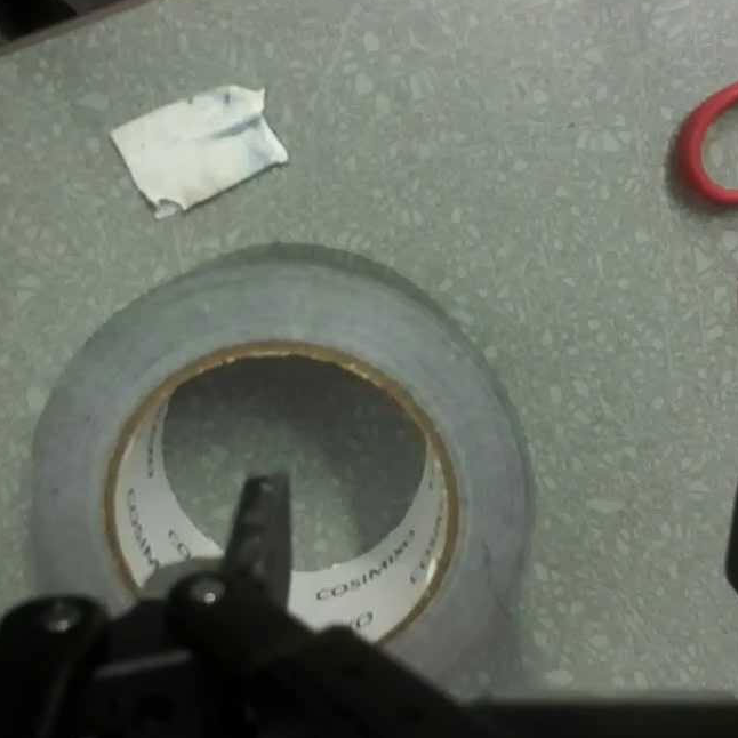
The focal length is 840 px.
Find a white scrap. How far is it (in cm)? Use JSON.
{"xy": [199, 151], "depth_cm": 22.2}
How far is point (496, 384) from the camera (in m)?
0.192
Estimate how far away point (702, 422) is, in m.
0.242
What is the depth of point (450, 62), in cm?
21.8
